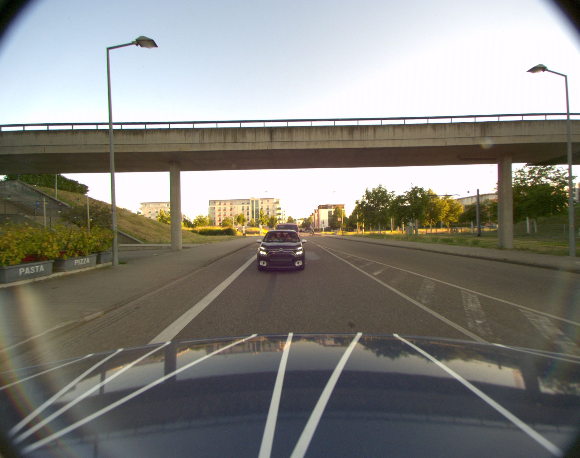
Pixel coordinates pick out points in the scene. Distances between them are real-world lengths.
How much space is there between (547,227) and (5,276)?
48098 mm

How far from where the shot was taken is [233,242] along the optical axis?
21.1 metres

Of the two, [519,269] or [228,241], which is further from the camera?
[228,241]

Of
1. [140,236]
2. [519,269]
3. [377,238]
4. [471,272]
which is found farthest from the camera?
[377,238]

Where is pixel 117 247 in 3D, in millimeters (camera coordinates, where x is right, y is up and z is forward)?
(-6822, -619, 7984)

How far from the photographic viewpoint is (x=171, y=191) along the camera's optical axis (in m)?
12.4

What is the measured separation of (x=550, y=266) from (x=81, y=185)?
37446mm

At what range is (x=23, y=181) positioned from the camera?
17.7m

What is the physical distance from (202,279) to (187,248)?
8716 mm

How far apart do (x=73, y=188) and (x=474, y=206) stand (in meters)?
52.1

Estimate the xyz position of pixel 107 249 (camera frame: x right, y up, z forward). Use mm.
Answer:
(-6910, -674, 7657)

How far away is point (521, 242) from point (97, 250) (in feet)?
101

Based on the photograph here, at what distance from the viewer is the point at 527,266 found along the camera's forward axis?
27.1 ft

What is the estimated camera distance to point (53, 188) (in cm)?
2010

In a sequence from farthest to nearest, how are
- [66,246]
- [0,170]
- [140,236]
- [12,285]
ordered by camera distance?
[140,236] > [0,170] > [66,246] > [12,285]

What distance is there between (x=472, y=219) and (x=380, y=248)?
2608 centimetres

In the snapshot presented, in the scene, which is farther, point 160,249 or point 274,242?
point 160,249

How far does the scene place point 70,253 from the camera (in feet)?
20.6

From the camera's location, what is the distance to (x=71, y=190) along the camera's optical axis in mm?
21488

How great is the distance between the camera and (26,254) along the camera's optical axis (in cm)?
527

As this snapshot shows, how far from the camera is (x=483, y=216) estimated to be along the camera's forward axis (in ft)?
99.9

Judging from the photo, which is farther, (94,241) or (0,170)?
(0,170)

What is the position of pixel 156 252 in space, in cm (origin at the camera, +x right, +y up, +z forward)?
(-877, -137, 1327)
